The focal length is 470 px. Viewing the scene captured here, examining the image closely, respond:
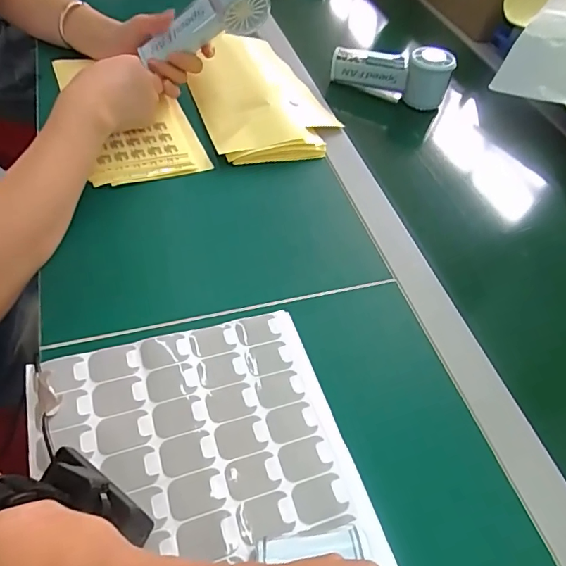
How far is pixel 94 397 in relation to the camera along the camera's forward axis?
329 millimetres

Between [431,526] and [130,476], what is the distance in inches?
10.78

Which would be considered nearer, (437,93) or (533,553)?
(533,553)

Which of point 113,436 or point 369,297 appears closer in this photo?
point 113,436

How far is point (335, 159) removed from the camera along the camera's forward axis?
54.6cm

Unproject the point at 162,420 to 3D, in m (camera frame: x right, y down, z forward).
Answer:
(-0.083, 0.095, 0.324)

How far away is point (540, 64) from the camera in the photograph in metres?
0.611

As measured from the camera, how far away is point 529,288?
1.187m

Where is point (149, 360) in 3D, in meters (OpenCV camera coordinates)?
(-0.099, 0.058, 0.349)

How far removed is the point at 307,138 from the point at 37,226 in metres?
0.291

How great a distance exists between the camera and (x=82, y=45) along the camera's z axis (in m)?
0.581

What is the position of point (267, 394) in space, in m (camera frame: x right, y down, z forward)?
(-0.012, 0.082, 0.344)

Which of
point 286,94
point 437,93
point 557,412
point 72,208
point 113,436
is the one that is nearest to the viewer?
point 113,436

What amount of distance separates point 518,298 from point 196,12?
41.07 inches

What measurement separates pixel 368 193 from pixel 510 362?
87.7 cm

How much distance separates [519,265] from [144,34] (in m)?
1.035

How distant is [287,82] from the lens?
0.568 metres

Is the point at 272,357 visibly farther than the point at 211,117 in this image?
No

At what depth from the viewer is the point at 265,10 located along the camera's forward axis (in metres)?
0.507

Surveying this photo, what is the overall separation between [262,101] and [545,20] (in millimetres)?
413

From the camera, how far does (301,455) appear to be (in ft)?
1.046

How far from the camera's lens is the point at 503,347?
1.206 metres

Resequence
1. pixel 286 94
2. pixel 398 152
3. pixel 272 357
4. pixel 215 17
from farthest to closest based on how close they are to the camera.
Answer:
1. pixel 398 152
2. pixel 286 94
3. pixel 215 17
4. pixel 272 357
